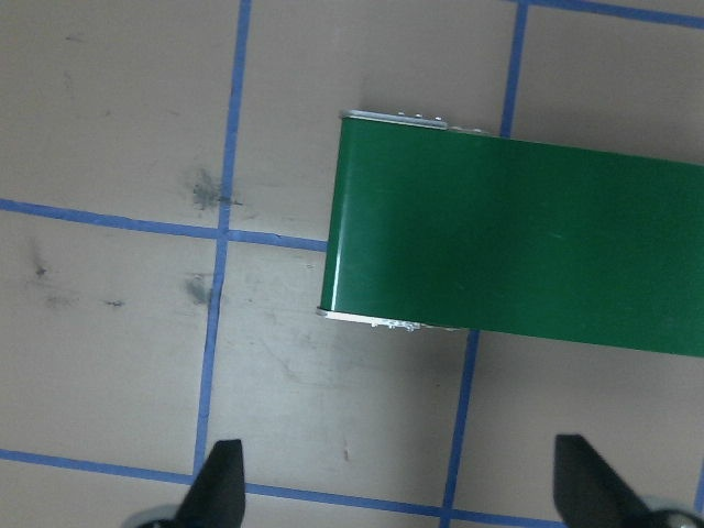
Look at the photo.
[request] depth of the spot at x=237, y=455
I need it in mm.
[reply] That's 137 mm.
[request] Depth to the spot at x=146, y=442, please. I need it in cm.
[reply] The depth is 48.5 cm.
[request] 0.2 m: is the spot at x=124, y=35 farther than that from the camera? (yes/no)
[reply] yes
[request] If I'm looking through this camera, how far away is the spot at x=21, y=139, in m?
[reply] Roughly 0.460 m.
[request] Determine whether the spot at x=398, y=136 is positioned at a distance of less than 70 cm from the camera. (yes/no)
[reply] yes
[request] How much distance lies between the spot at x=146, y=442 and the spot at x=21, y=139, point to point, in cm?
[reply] Close to 30.4 cm.
